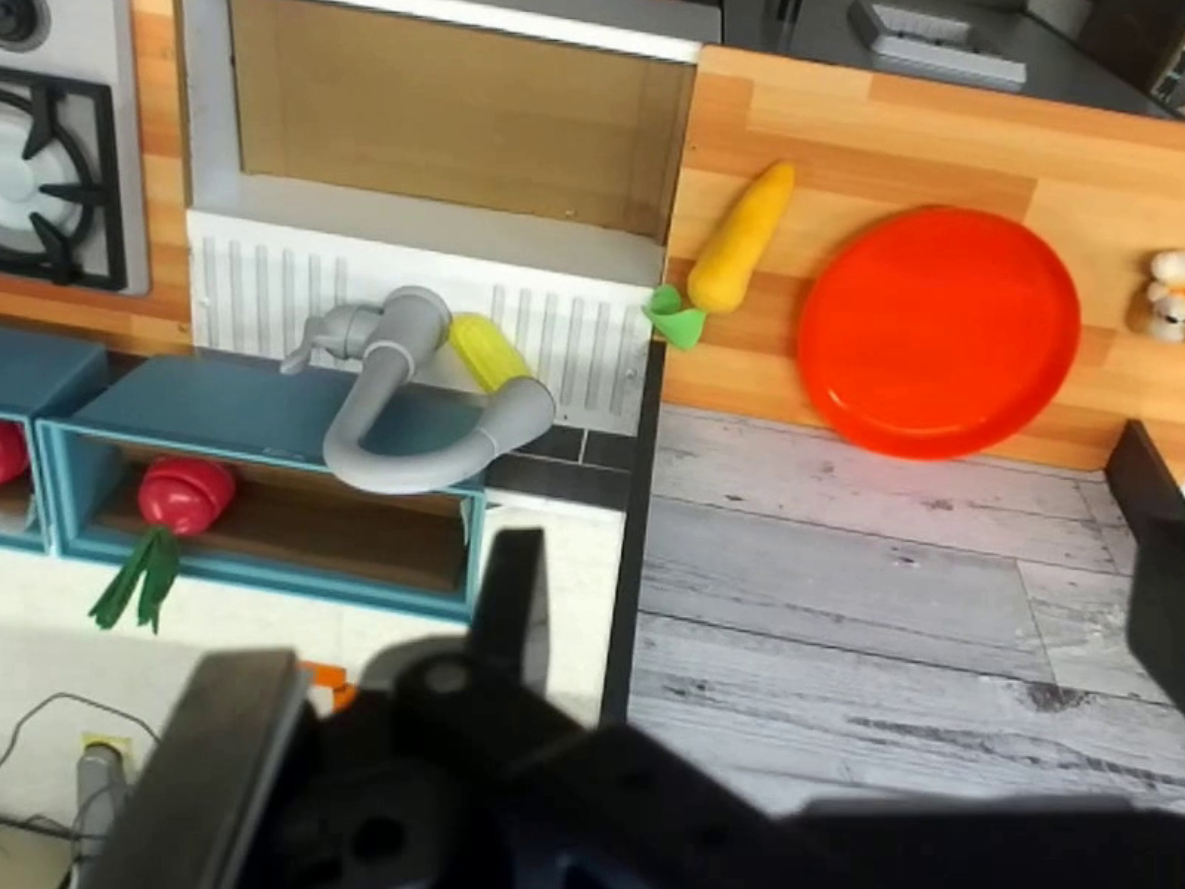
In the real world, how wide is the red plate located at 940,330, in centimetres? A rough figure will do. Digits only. 18
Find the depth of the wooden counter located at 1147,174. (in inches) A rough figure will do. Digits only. 26
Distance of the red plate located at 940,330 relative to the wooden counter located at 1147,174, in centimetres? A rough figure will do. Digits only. 15
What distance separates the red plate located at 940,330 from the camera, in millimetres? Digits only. 717
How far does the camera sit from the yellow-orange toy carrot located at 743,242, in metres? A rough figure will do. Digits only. 0.66
